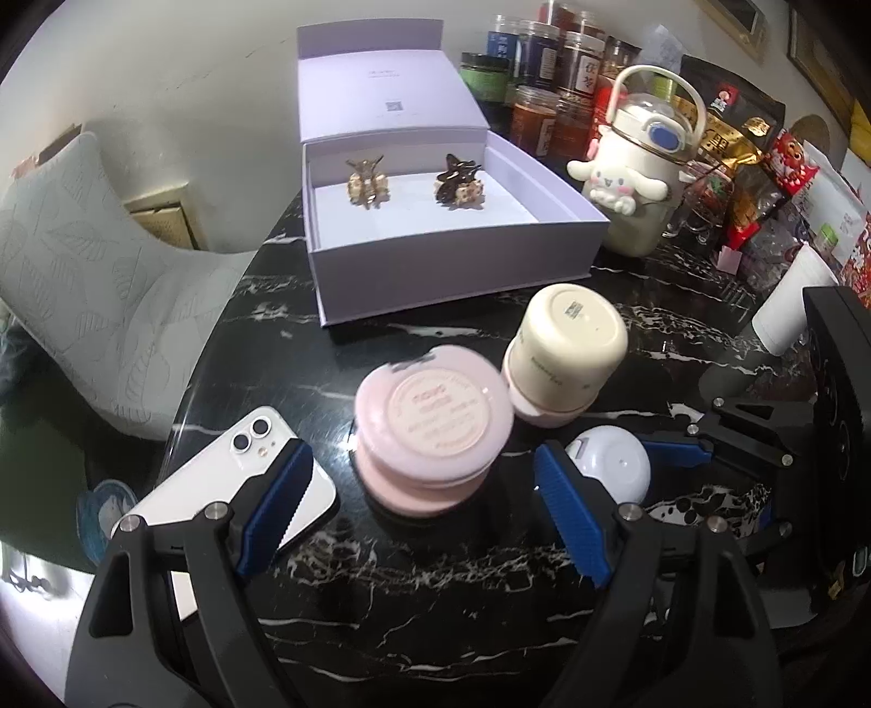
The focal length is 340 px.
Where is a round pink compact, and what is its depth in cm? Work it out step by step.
Pixel: (434, 419)
Edges: (354, 458), (511, 405)
Apparent size = √((511 − 354)² + (458 − 405)²) = 166 px
True size ≈ 5.9 cm
Distance from the camera = focal length × true size ÷ apparent size = 340 × 5.9 ÷ 166 = 12.1 cm
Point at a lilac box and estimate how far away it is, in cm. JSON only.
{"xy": [379, 89], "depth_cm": 32.6}
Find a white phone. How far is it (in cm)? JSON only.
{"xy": [216, 472], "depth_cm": 14.3}
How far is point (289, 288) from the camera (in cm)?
23.9
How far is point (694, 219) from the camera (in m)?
0.312
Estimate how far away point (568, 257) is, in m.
0.239
